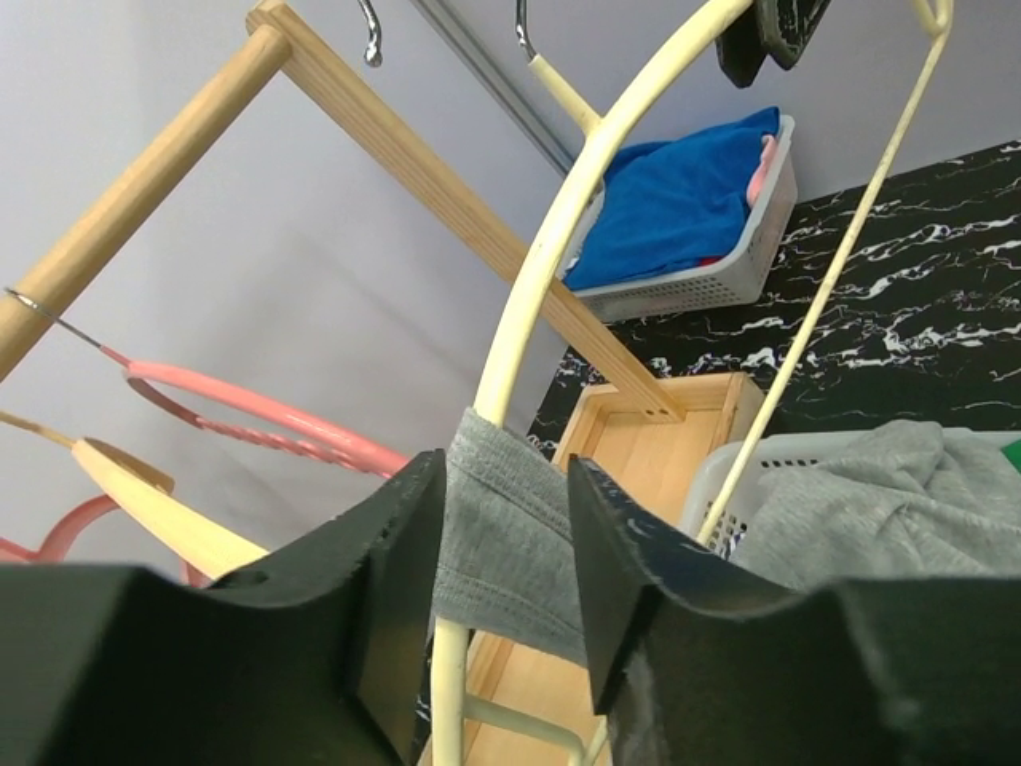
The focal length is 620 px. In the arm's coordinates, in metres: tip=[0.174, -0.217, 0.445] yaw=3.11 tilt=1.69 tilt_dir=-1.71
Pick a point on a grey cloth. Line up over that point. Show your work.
Grey cloth: at (504, 575)
Spot straight below the gripper: below the image
Error right in the image ≈ -0.021 m
Error up in the image ≈ -0.009 m (measured parallel to the ground, though from here the point appears above the landing spot)
Image right, in the arm's axes = (cos(yaw), sin(yaw)) = (cos(3.11), sin(3.11)) = (-1.000, 0.032)
Image up, in the arm's axes = (-sin(yaw), cos(yaw)) = (-0.032, -1.000)
Move = error right × image right + error up × image up = -0.021 × (-1.000, 0.032) + (-0.009) × (-0.032, -1.000) = (0.021, 0.008) m
Target = tip + move = (0.174, -0.217) + (0.021, 0.008) = (0.195, -0.209) m
Distance to move = √(0.021² + 0.008²) = 0.022 m
Lined up before moving (within 0.02 m)? 0.022 ≥ 0.02, so no
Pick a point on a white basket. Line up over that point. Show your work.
White basket: at (803, 447)
Spot straight below the gripper: below the image
Error right in the image ≈ 0.013 m
Error up in the image ≈ 0.241 m
Image right, in the arm's axes = (cos(yaw), sin(yaw)) = (cos(3.11), sin(3.11)) = (-1.000, 0.032)
Image up, in the arm's axes = (-sin(yaw), cos(yaw)) = (-0.032, -1.000)
Move = error right × image right + error up × image up = 0.013 × (-1.000, 0.032) + 0.241 × (-0.032, -1.000) = (-0.021, -0.241) m
Target = tip + move = (0.174, -0.217) + (-0.021, -0.241) = (0.153, -0.458) m
Distance to move = √((-0.021)² + (-0.241)²) = 0.242 m
Lined up before moving (within 0.02 m)? 0.242 ≥ 0.02, so no
